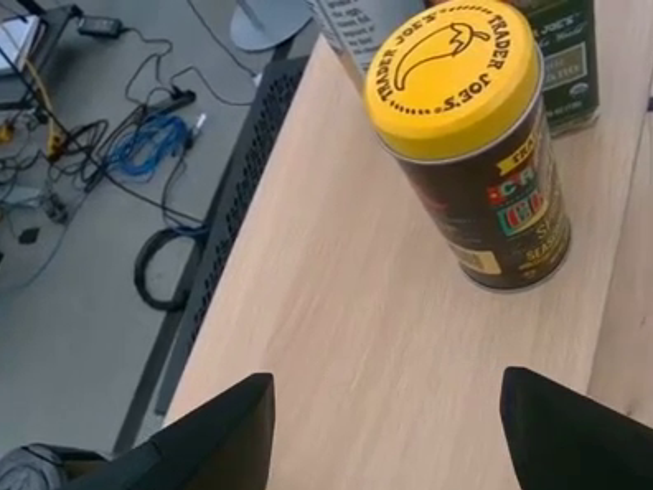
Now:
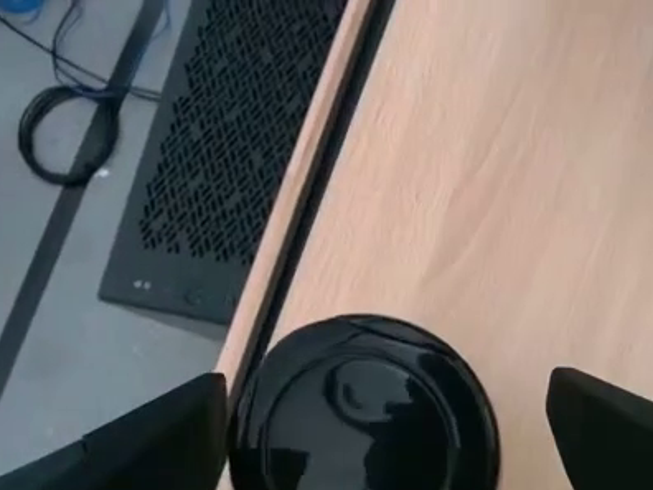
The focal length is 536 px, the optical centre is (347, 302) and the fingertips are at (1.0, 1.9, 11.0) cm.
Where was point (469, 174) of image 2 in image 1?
[281, 325]
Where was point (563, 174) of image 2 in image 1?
[339, 322]
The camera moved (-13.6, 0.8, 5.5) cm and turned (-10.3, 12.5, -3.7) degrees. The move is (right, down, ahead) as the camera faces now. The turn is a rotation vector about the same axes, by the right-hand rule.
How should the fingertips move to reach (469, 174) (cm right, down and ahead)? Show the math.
Match in image 1: (281, 325)
Lens distortion: small
With the camera's turn undone = (281, 325) rotated by (10.3, -12.5, 3.7) degrees = (157, 218)
Disparity in x = 157 - 469 = -312 px
Pixels from centre = 157 - 347 = -190 px
Depth = (focal length × move right - pixels from centre × move ahead) / disparity = (536 × (-13.6) - (-190) × 5.5) / (-312) = (-7289.6 - (-1045)) / (-312) = -6244.6 / (-312) = 20.0 cm
Right of the camera = (x - centre x) × depth / focal length = (469 - 347) × 20.0 / 536 = 4.6 cm
Down from the camera = (y - centre y) × depth / focal length = (174 - 302) × 20.0 / 536 = -4.8 cm
From the fingertips = (right, down, depth) - fingertips = (4.6, -4.8, 20.0) - (1.0, 1.9, 11.0) = (3.6, -6.7, 9.0) cm
Between the fingers? no
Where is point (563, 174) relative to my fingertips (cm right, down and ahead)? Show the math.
Match in image 1: (339, 322)
Lens distortion: small
With the camera's turn undone = (339, 322) rotated by (10.3, -12.5, 3.7) degrees = (221, 220)
Disparity in x = 221 - 563 = -342 px
Pixels from centre = 221 - 347 = -126 px
Depth = (focal length × move right - pixels from centre × move ahead) / disparity = (536 × (-13.6) - (-126) × 5.5) / (-342) = (-7289.6 - (-693)) / (-342) = -6596.6 / (-342) = 19.3 cm
Right of the camera = (x - centre x) × depth / focal length = (563 - 347) × 19.3 / 536 = 7.8 cm
Down from the camera = (y - centre y) × depth / focal length = (174 - 302) × 19.3 / 536 = -4.6 cm
From the fingertips = (right, down, depth) - fingertips = (7.8, -4.6, 19.3) - (1.0, 1.9, 11.0) = (6.8, -6.5, 8.3) cm
Between the fingers? no
